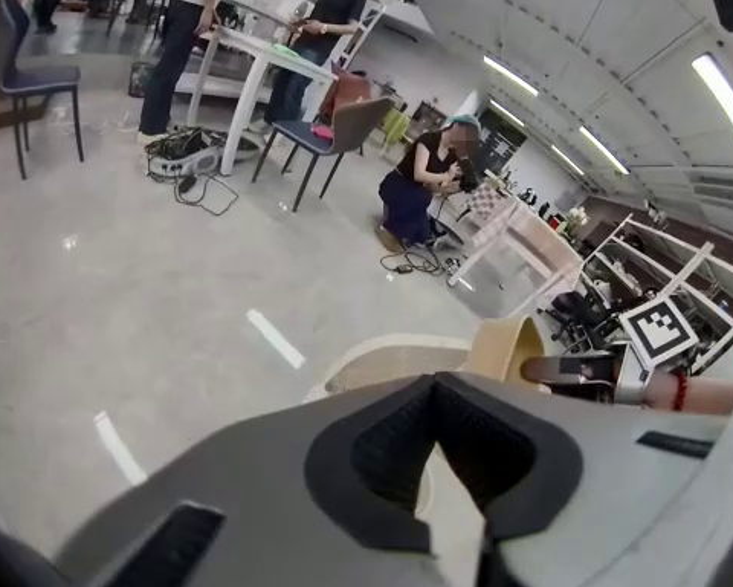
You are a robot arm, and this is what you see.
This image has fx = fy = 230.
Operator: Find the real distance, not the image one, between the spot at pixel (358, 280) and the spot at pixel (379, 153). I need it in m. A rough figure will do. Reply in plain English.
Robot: The distance of the spot at pixel (358, 280) from the spot at pixel (379, 153) is about 2.8 metres.
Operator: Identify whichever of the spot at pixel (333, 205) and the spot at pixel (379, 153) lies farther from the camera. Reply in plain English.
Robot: Of the spot at pixel (333, 205) and the spot at pixel (379, 153), the one with the larger depth is the spot at pixel (379, 153).
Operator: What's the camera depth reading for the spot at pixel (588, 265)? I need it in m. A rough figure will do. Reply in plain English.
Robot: The camera depth at the spot at pixel (588, 265) is 2.6 metres.
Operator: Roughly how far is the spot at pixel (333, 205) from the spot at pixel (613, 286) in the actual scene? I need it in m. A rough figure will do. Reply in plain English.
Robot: The straight-line distance between the spot at pixel (333, 205) and the spot at pixel (613, 286) is 3.9 metres.
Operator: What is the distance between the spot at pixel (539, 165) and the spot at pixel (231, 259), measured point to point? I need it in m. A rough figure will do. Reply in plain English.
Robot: The straight-line distance between the spot at pixel (539, 165) and the spot at pixel (231, 259) is 5.1 metres.
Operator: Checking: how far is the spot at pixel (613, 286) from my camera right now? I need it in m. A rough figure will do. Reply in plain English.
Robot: Along the camera's viewing axis, the spot at pixel (613, 286) is 2.1 metres out.
